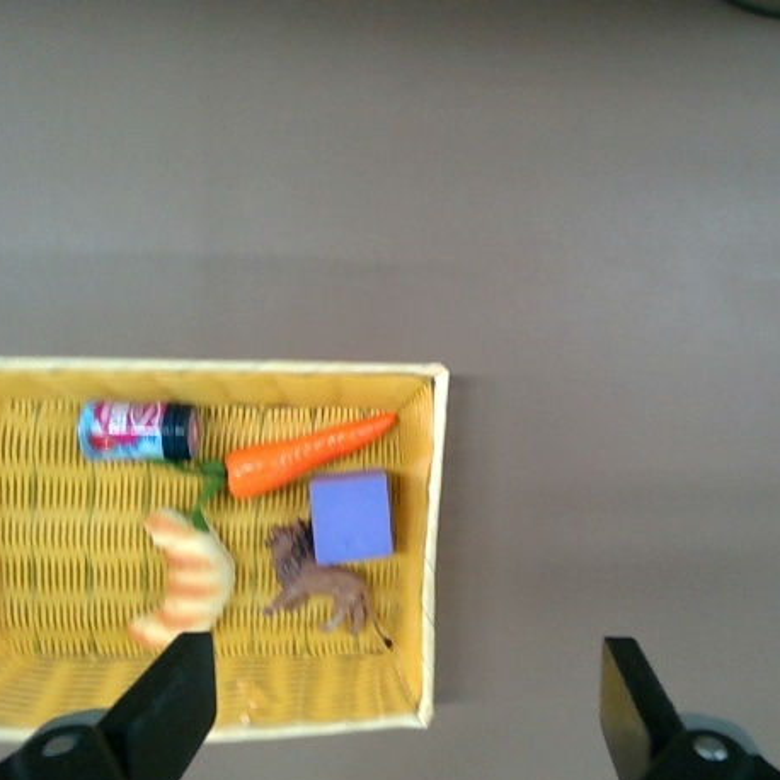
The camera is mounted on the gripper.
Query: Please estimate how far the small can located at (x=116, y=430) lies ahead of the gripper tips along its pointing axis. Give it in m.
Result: 0.33 meters
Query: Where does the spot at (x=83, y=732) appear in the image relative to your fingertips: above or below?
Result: below
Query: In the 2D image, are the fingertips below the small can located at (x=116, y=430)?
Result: yes
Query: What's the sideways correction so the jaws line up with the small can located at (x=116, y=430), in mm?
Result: 243 millimeters left
